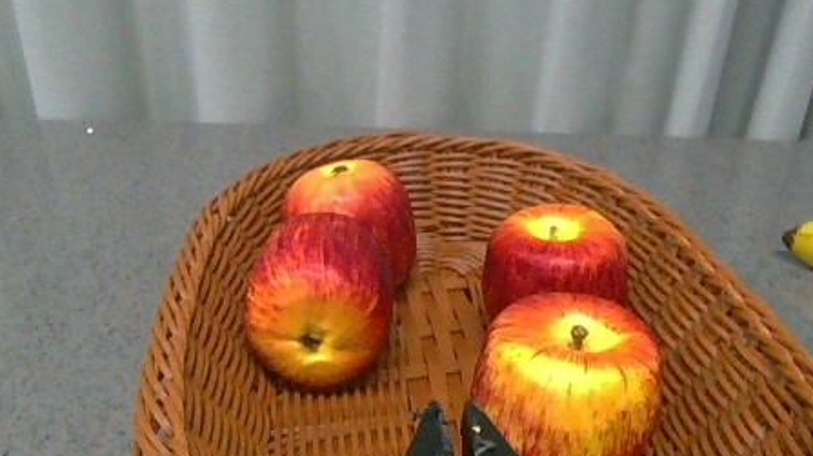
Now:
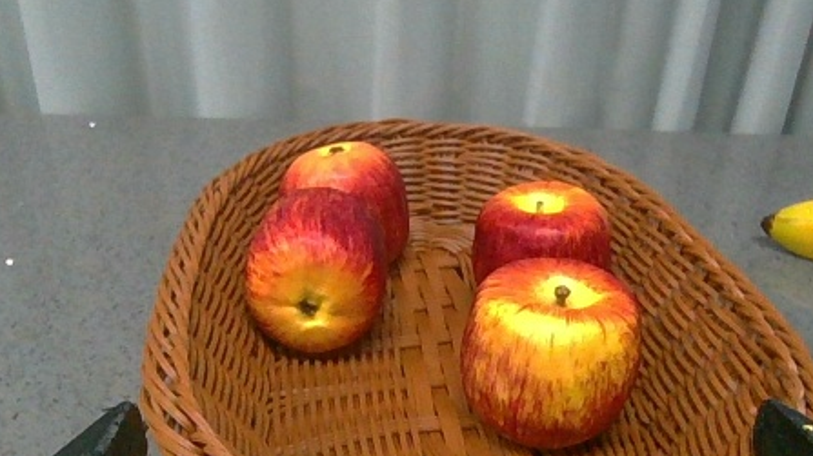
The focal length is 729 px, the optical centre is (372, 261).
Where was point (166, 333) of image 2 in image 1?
[160, 377]
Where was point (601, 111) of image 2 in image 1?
[612, 116]
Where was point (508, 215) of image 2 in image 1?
[520, 242]
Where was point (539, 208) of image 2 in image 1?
[553, 234]
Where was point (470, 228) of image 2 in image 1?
[479, 247]
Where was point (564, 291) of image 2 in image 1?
[581, 331]
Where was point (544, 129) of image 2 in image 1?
[555, 137]
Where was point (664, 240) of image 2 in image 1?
[684, 268]
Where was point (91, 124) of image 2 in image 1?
[89, 130]
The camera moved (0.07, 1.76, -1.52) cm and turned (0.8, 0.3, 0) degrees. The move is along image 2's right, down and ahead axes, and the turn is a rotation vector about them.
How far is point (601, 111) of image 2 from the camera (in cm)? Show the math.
Same point in image 1: (612, 116)
Lens distortion: small
Corrected for the turn = (612, 116) rotated by (-0.8, -0.3, 0) degrees = (607, 127)
Parallax in y = 127 - 111 = 16 px
Pixels from centre = 127 - 261 = -134 px
Depth = (focal length * move down - pixels from centre * move ahead) / parallax = (729 * 1.76 - (-134) * (-1.52)) / 16 = (1283.04 - 203.68) / 16 = 1079.36 / 16 = 67.5 cm
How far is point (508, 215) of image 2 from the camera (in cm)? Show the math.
Same point in image 1: (520, 242)
Lens distortion: small
Corrected for the turn = (520, 242) rotated by (-0.8, -0.3, 0) degrees = (516, 252)
Parallax in y = 252 - 215 = 37 px
Pixels from centre = 252 - 261 = -9 px
Depth = (focal length * move down - pixels from centre * move ahead) / parallax = (729 * 1.76 - (-9) * (-1.52)) / 37 = (1283.04 - 13.68) / 37 = 1269.36 / 37 = 34.3 cm
